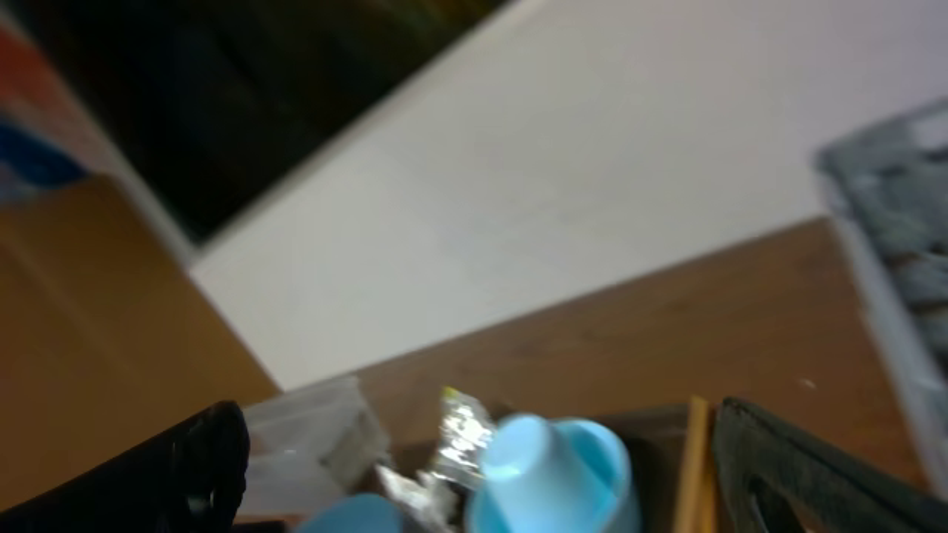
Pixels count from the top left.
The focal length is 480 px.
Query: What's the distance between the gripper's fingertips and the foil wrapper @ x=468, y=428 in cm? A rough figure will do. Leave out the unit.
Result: 39
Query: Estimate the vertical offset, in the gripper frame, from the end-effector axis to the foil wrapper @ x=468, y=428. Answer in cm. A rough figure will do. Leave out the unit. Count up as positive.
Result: -27
